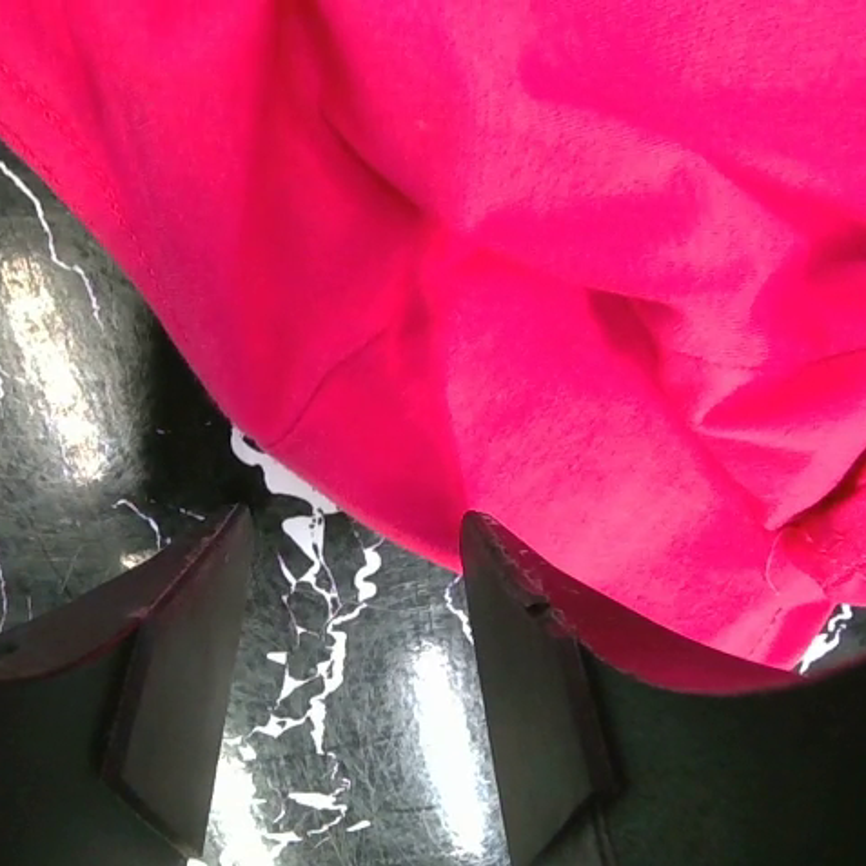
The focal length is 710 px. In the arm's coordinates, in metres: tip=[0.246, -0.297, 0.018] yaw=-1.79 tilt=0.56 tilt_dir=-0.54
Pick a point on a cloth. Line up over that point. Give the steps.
Cloth: at (581, 271)
Where the gripper would land: (346, 514)
Error right in the image ≈ 0.035 m
Error up in the image ≈ 0.056 m
Image right, in the arm's axes = (cos(yaw), sin(yaw)) = (cos(-1.79), sin(-1.79)) = (-0.217, -0.976)
Image up, in the arm's axes = (-sin(yaw), cos(yaw)) = (0.976, -0.217)
Move = error right × image right + error up × image up = 0.035 × (-0.217, -0.976) + 0.056 × (0.976, -0.217) = (0.047, -0.046) m
Goal = tip + move = (0.246, -0.297) + (0.047, -0.046) = (0.293, -0.343) m
Distance to move = √(0.047² + (-0.046)²) = 0.066 m
Lined up to begin with (within 0.02 m)? 0.066 ≥ 0.02, so no
